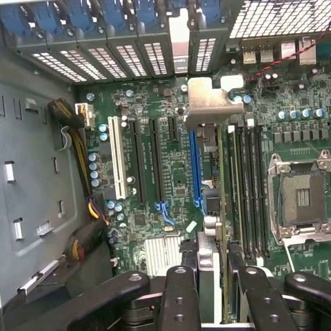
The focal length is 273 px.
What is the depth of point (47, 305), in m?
0.174
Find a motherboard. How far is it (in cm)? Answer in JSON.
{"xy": [174, 179], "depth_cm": 29.6}
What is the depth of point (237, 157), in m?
0.292
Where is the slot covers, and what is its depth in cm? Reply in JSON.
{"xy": [105, 59], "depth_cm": 21.8}
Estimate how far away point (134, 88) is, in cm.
28.8
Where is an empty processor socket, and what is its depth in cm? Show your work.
Location: (302, 199)
Endpoints: (302, 173), (304, 224)
Size in the image = sqrt((304 - 302)^2 + (224 - 173)^2) = 51 px
Physical size: about 5.8 cm
Depth = focal length * physical size / size in the image = 273 * 5.8 / 51 = 31.0 cm
